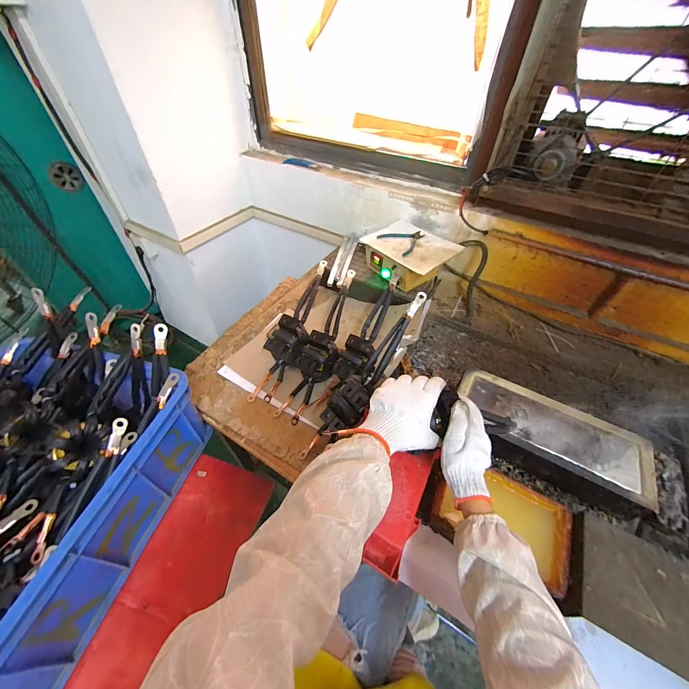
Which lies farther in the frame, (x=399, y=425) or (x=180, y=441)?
(x=180, y=441)

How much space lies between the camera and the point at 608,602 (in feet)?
1.273

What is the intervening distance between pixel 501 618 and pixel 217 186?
4.504 ft

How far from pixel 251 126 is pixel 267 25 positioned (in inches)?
11.26

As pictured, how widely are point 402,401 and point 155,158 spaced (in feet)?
3.416

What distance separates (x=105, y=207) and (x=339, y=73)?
99.1cm

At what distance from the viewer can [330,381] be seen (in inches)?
29.55

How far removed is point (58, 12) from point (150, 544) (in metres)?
1.313

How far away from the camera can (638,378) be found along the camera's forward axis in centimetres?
76.0

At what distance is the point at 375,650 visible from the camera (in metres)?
0.438

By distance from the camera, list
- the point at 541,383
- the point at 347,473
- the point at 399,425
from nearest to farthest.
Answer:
the point at 347,473 → the point at 399,425 → the point at 541,383

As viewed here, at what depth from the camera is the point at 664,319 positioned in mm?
764

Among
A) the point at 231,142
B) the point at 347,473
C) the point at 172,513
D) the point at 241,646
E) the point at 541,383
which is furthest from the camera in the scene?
the point at 231,142

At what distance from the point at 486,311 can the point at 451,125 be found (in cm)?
53.8

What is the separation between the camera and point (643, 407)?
0.663 metres

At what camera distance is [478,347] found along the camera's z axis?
79.8 cm

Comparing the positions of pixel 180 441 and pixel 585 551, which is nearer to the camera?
pixel 585 551

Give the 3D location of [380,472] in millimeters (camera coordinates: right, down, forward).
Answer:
(41, 145, 335)

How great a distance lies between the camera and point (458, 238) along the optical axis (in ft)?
3.025

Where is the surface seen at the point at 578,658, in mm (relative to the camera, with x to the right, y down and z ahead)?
(201, 270, 254)

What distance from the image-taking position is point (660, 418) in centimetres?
64.5

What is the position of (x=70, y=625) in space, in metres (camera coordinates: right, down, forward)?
(-0.403, 0.414, 0.436)
